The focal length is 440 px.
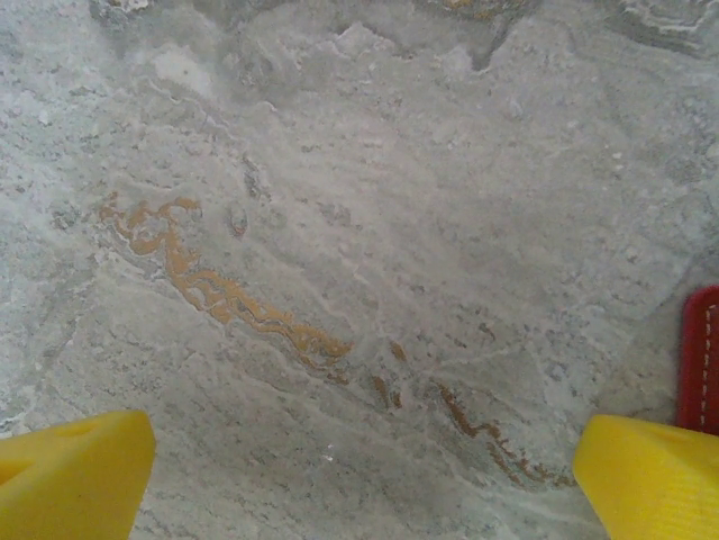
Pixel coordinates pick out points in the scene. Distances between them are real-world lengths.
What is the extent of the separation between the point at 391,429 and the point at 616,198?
0.221ft

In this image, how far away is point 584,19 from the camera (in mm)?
87

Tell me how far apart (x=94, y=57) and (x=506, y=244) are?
10.9cm

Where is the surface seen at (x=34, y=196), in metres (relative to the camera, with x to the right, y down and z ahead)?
(-0.086, -0.019, 0.113)

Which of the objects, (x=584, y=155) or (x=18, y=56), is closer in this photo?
(x=584, y=155)

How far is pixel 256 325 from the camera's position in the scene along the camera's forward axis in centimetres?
10.3

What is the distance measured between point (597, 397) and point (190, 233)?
3.83 inches

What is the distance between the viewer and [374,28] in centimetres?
9.5

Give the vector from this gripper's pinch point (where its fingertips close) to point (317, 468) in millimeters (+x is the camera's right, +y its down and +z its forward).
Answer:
(-12, 11, 9)

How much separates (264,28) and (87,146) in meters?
0.054

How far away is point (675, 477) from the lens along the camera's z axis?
0.069m

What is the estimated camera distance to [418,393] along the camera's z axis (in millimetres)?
97

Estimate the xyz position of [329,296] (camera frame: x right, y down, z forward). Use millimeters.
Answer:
(-8, 6, 99)

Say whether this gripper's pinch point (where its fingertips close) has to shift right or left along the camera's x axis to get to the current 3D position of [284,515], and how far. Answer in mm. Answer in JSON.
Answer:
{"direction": "left", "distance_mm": 20}

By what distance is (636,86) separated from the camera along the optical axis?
0.086 meters

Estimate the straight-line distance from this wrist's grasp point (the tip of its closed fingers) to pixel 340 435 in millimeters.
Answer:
10

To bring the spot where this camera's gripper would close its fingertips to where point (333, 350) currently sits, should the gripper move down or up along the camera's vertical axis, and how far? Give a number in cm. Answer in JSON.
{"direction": "up", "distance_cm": 1.7}

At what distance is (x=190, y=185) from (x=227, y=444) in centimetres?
6.3

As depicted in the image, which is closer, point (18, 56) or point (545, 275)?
point (545, 275)

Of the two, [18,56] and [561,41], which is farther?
[18,56]

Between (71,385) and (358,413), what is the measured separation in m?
0.077

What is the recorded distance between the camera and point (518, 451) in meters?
0.093

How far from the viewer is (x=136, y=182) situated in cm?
10.7

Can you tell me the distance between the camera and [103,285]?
11.0cm

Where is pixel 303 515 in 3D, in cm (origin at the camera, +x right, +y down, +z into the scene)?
(-1.4, 5.8, 10.3)
